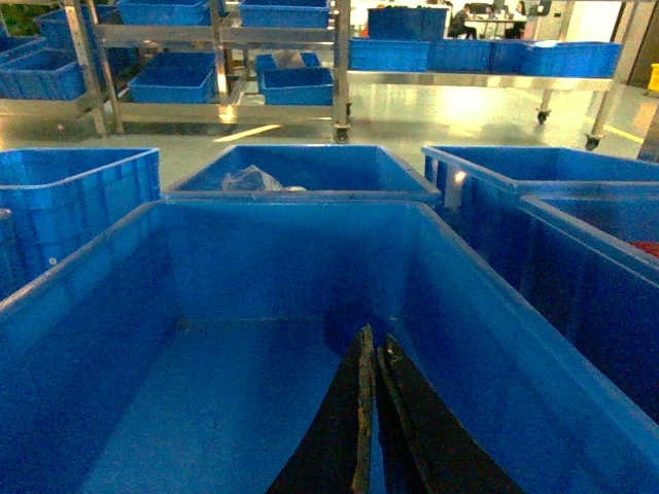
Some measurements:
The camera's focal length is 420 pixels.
what depth is the surface at column 491, row 186 at
Answer in meters. A rough figure will do.
0.59

What is the true 3D distance from the surface at column 491, row 351 to the surface at column 413, row 172, in meters? A rough figure will do.
0.43

Is the surface at column 491, row 351 less than 0.5 m out from the lens?
yes

Is it the surface at column 159, row 457 or the surface at column 573, row 290 that's farther from the camera?
surface at column 573, row 290

Hey, which is nearer the camera, the surface at column 413, row 172 or the surface at column 521, row 329?
surface at column 521, row 329

How far does the surface at column 76, row 216 lie from the point of view of this shot, in meters? A rough figure will do.
0.60

